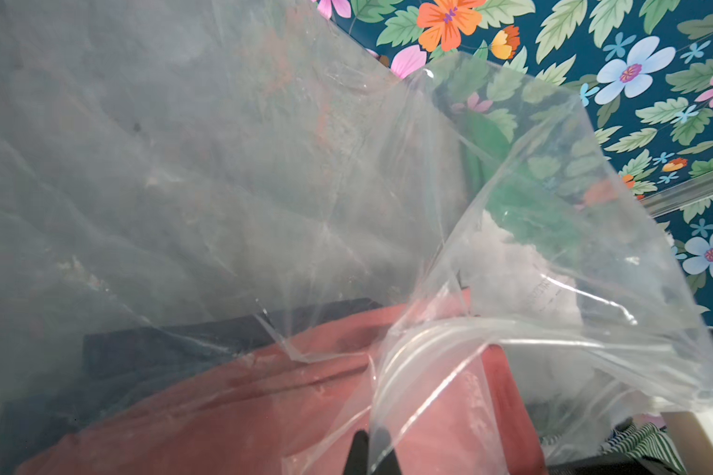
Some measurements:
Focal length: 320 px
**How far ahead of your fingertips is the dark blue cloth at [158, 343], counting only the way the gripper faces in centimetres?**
5.8 cm

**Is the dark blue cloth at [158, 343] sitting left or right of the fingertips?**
Left

